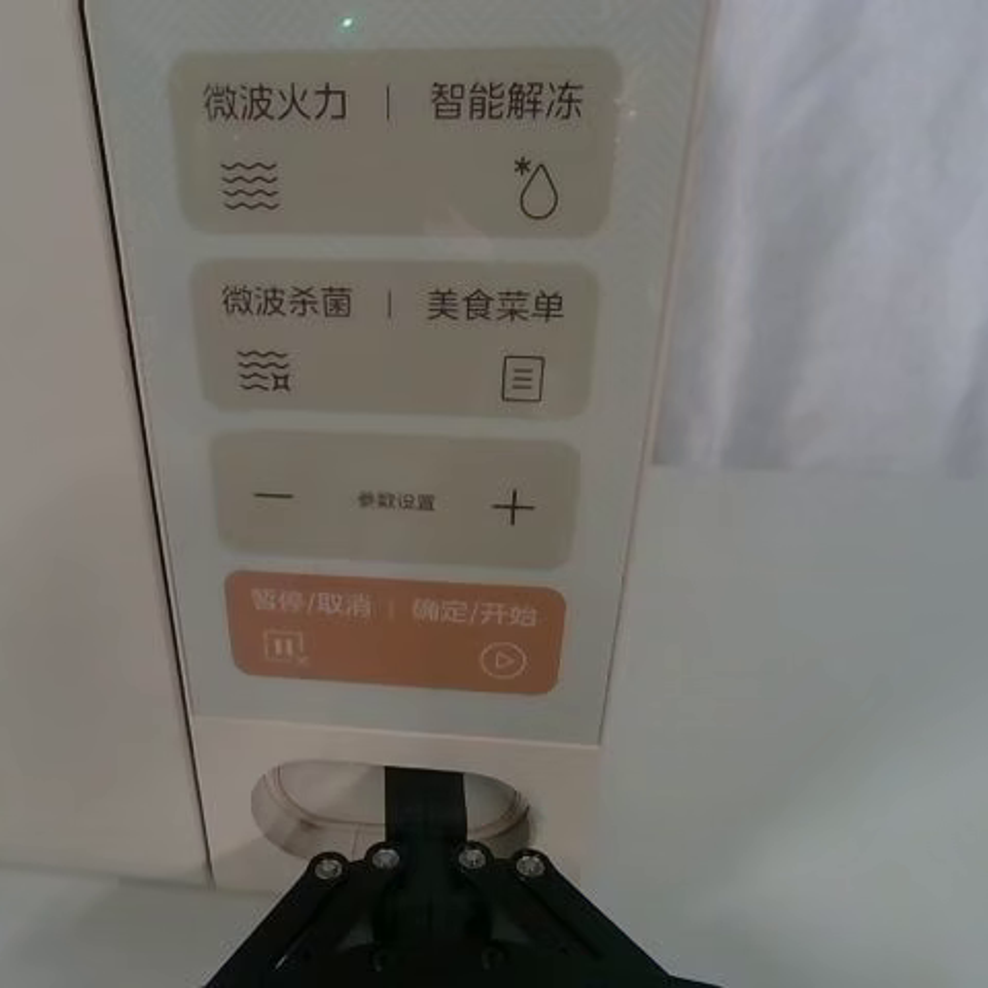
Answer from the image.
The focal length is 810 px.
Need to know how long the orange key is before moving on.
A) 59 millimetres
B) 262 millimetres
C) 124 millimetres

A) 59 millimetres

Determine whether the orange key or the button is closer to the camera.
A) the orange key
B) the button

A) the orange key

